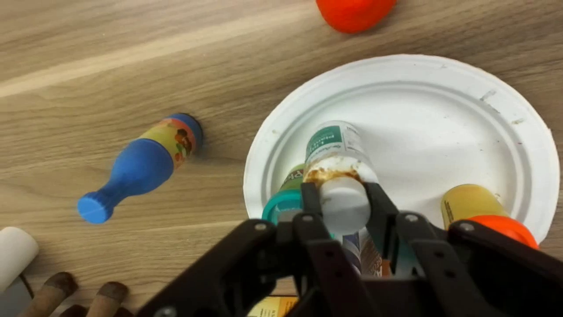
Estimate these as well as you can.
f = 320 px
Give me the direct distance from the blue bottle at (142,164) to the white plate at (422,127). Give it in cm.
18.7 cm
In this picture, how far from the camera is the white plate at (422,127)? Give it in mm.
226 mm
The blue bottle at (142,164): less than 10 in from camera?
yes
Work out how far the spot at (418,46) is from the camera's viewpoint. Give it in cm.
20.5 cm
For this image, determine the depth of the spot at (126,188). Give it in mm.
184 mm
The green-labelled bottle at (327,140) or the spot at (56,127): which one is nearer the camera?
the green-labelled bottle at (327,140)
